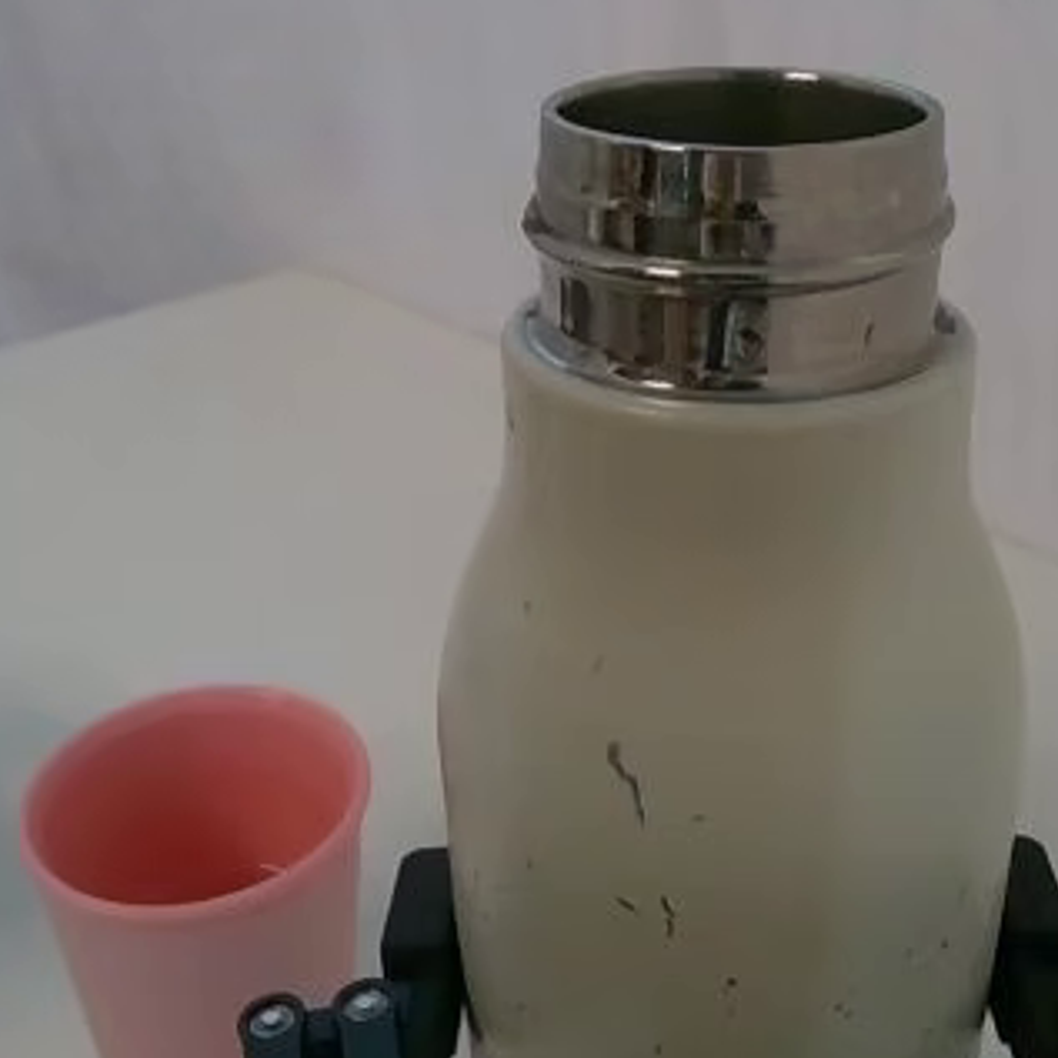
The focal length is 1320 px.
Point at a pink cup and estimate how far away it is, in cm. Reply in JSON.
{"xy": [198, 826], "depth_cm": 29.8}
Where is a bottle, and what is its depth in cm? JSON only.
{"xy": [732, 699], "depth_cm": 12.0}
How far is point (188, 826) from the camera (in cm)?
29.7
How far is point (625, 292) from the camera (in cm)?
11.3
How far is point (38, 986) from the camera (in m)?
0.32
